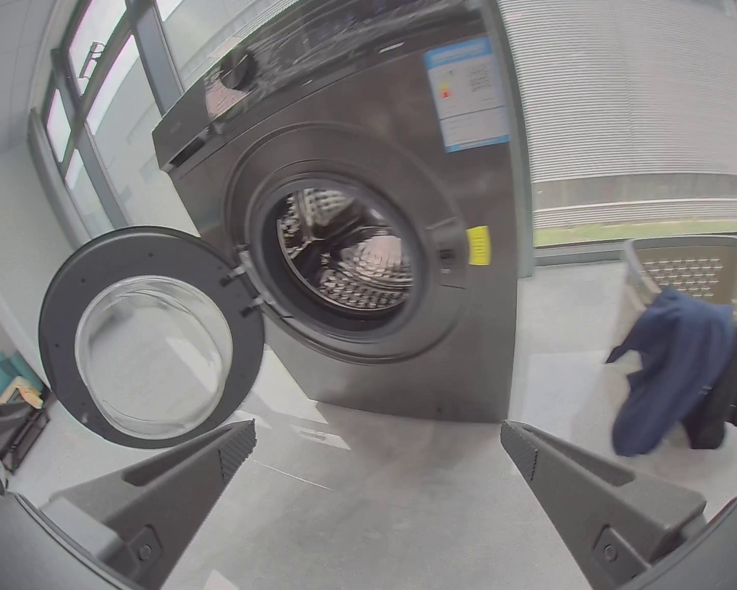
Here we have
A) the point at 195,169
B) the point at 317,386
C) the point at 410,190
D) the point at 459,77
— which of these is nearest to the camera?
the point at 459,77

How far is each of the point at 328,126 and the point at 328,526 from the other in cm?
76.2

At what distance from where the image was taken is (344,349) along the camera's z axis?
0.565 m

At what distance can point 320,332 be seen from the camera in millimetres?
558

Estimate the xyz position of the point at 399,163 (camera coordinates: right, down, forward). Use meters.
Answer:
(0.037, -0.158, 0.294)

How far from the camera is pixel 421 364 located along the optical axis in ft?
1.639

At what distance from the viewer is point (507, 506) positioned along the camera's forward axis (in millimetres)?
407

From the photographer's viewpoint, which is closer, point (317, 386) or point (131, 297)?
point (131, 297)

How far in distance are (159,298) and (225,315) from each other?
0.132m

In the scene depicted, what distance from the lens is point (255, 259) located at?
1.614ft

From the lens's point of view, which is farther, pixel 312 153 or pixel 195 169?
pixel 195 169

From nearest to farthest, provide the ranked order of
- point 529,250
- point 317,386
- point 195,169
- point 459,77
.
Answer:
point 459,77 → point 195,169 → point 317,386 → point 529,250

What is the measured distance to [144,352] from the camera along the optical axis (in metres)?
0.389

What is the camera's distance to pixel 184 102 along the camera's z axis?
0.318m

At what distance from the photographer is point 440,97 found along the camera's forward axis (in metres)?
0.229

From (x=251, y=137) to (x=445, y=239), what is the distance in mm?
312

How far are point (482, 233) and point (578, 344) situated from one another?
627 mm

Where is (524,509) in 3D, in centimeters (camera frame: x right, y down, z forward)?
(31.1, 43.3, 38.8)

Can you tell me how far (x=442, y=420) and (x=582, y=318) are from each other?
0.568 metres

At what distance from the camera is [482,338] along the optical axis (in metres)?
0.409

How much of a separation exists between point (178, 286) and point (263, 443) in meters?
0.568

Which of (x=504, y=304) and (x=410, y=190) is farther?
(x=504, y=304)

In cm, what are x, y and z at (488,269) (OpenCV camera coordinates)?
(16.1, -3.4, 33.4)
